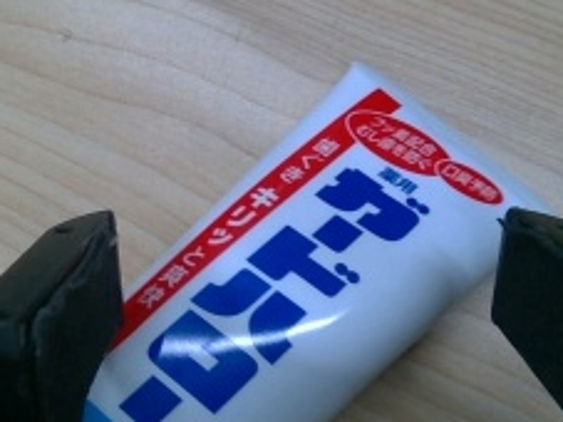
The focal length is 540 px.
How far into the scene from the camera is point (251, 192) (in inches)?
4.52

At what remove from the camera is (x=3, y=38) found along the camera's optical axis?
6.06 inches

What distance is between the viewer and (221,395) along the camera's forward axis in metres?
0.098

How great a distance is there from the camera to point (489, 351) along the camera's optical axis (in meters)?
0.127

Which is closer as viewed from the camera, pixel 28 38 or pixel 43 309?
pixel 43 309

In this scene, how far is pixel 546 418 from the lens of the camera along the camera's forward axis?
0.123m

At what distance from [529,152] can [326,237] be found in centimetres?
6.4

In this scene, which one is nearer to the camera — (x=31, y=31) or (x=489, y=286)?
(x=489, y=286)

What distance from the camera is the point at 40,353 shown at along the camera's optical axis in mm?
62

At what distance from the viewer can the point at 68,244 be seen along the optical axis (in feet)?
0.262

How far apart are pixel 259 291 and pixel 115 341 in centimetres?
3.0

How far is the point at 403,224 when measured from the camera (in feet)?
0.380

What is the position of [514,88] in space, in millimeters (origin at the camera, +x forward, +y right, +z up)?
(144, 62, 33)

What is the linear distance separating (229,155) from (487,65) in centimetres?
7.3

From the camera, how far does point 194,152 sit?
0.465 feet

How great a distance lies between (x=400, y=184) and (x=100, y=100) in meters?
0.085

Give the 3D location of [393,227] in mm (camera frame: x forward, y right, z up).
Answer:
(115, 23, -3)

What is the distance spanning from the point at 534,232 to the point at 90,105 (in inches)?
4.55

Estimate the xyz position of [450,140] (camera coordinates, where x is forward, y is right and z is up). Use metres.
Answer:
(0.130, 0.040, 0.017)

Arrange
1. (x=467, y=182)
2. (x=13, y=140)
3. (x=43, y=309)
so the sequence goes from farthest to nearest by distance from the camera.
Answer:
(x=13, y=140), (x=467, y=182), (x=43, y=309)

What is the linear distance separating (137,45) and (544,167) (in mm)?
114

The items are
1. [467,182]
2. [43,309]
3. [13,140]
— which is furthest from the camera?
[13,140]
